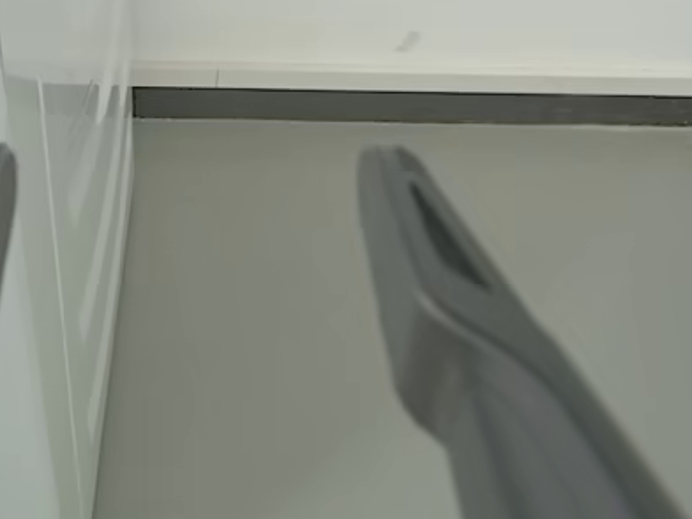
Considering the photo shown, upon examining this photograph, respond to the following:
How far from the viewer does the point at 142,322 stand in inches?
30.46

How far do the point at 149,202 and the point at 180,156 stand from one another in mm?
85

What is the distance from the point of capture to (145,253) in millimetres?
838

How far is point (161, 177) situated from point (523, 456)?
0.88 meters

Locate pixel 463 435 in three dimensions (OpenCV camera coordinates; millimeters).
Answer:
(10, 16, 89)

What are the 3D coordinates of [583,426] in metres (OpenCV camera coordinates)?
(0.019, 0.014, 0.082)

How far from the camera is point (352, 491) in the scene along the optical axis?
68.9cm

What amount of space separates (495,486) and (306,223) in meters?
0.82

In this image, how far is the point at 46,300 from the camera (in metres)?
0.38

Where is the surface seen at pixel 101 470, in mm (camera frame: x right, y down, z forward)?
(-186, 159, 664)

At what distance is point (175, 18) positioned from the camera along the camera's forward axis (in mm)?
914

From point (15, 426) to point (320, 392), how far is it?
1.205ft

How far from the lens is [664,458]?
738 millimetres

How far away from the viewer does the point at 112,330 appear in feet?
2.37

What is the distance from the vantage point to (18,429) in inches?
16.12

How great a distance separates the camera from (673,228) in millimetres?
957
